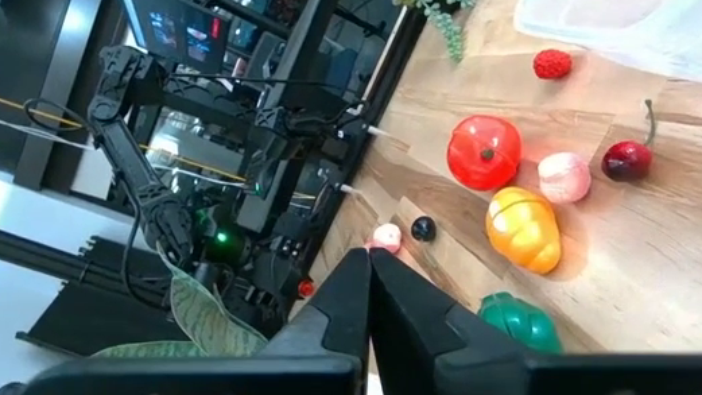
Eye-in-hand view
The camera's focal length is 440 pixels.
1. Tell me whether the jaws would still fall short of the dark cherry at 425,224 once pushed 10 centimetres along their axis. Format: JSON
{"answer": true}
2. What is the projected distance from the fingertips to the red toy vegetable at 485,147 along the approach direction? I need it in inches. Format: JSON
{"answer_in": 9.1}
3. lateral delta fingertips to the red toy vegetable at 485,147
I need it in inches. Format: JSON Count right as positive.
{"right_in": 4.3}
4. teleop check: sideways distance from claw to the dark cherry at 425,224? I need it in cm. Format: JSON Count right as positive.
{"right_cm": 8.1}
